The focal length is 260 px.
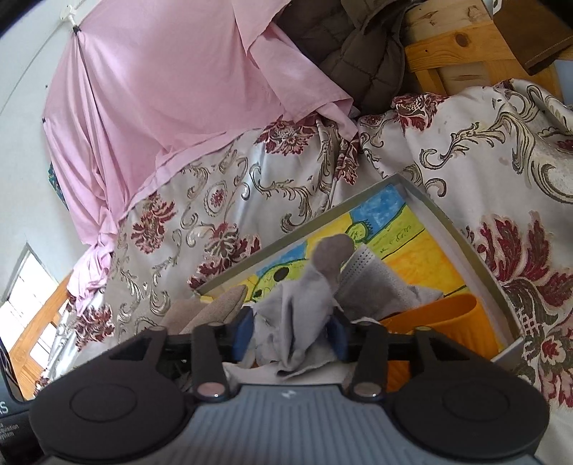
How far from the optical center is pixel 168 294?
0.43 m

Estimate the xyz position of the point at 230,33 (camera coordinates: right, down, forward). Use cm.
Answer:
(-20.3, -72.9, 66.2)

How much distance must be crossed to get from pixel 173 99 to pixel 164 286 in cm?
67.8

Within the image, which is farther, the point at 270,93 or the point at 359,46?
the point at 270,93

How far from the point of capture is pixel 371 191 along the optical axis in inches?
12.30

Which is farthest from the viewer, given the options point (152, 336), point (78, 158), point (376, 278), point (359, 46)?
point (78, 158)

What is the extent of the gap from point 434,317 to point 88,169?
1.22m

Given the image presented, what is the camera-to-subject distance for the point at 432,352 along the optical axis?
6.7 centimetres

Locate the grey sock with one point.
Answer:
(304, 293)

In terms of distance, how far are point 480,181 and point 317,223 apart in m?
0.21

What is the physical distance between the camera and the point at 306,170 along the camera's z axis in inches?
17.38

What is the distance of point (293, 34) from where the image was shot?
1.557 feet

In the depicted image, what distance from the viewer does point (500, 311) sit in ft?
0.36

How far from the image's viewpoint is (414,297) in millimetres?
152

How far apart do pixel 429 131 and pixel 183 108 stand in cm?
79.5

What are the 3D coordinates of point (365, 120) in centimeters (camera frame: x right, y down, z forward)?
(15.8, -26.9, 49.7)

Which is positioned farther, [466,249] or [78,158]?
[78,158]

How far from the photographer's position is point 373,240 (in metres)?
0.28
